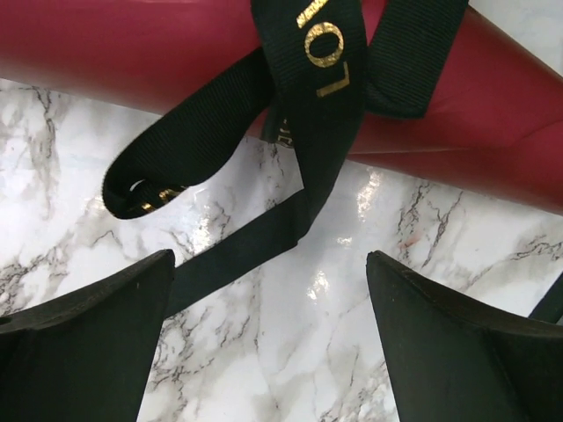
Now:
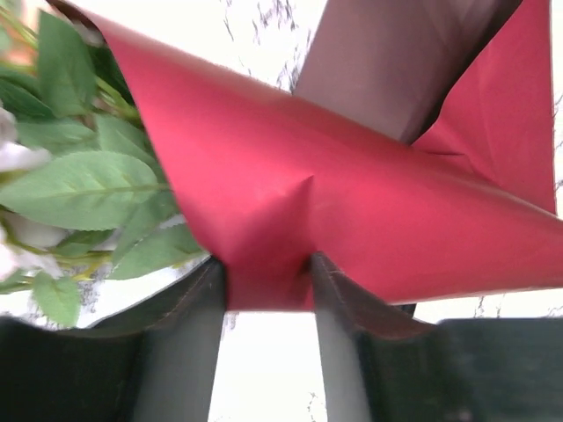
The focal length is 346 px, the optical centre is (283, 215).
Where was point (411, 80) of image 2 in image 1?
out of view
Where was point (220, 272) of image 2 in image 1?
on the gripper
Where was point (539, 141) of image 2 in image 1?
out of view
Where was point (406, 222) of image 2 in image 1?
out of view
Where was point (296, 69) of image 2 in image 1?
out of view
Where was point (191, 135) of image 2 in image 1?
out of view
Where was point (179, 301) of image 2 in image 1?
on the gripper
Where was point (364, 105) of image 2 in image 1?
out of view
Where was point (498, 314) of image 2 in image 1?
[442, 229]
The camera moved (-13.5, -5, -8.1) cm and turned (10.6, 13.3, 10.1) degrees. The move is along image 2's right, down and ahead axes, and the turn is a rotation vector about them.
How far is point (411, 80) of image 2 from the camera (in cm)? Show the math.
Match in image 1: out of view, so can't triangulate
Depth ≈ 24.5 cm
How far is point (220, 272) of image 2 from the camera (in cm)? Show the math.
Match in image 1: it moves with the camera, so can't triangulate
Depth ≈ 12.4 cm
